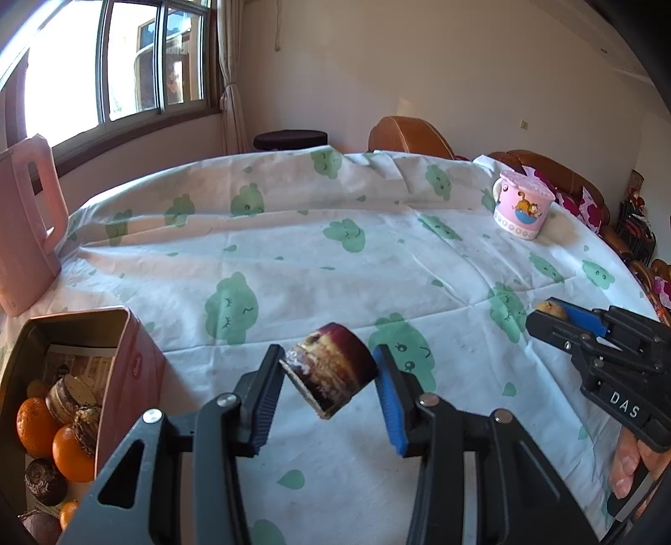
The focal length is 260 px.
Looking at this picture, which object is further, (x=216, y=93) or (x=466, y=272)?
(x=216, y=93)

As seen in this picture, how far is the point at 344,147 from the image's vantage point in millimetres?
2140

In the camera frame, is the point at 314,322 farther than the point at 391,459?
Yes

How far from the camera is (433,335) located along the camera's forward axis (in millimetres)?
175

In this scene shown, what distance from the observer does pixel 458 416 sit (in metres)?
0.07

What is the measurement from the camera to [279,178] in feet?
1.02

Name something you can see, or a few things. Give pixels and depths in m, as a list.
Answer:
- dark cut fruit chunk (331,369): 0.092 m
- bench (293,259): 0.237 m
- fruit-filled pink tin (125,373): 0.099 m

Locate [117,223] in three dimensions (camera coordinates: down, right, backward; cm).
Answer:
(-8.5, -28.3, -25.0)

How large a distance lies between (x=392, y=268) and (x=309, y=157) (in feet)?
0.68

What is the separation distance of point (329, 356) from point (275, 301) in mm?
109

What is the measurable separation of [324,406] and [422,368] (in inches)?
3.62

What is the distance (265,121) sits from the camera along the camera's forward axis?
6.506 feet

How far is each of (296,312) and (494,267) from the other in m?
0.22

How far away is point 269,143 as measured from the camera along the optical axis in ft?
5.53

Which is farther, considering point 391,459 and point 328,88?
point 328,88

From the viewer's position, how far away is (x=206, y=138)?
1.60 m

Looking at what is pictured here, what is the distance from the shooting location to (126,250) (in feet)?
0.77

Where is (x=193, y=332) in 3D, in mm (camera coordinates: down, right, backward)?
(34, -99, -168)
